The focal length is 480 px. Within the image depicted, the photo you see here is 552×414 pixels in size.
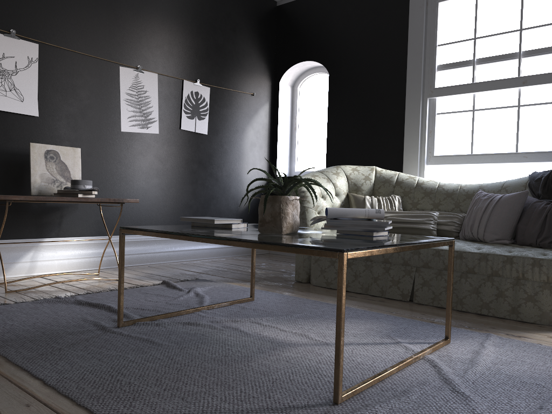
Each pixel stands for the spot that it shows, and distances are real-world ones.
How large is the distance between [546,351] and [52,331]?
2568 mm

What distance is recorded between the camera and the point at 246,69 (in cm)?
628

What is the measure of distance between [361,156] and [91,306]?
3.75 metres

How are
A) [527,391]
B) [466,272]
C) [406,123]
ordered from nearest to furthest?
1. [527,391]
2. [466,272]
3. [406,123]

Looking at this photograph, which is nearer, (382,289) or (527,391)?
(527,391)

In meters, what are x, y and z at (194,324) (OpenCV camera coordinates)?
(-0.47, 0.62, 2.73)

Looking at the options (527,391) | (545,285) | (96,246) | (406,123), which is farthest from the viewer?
(406,123)

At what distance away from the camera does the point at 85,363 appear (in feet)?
6.74

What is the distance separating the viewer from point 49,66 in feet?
14.3

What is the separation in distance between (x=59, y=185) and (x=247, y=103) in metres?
2.92

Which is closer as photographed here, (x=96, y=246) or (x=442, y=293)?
(x=442, y=293)

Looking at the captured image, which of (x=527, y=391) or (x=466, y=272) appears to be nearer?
(x=527, y=391)

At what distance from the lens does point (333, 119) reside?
19.9 feet

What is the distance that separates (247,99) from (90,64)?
2.20 metres

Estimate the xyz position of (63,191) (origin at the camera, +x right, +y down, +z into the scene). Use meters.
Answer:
(-1.75, -0.21, 3.94)

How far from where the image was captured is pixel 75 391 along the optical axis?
5.77ft

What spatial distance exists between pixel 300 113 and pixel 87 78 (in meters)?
3.12

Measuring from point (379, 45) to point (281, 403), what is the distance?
16.2ft

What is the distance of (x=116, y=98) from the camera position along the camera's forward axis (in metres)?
4.87

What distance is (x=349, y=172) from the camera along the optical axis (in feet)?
15.8

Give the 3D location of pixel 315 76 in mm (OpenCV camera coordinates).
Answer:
(553, -1951, 6672)

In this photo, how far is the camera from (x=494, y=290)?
10.7 ft

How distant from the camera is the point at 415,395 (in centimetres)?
181
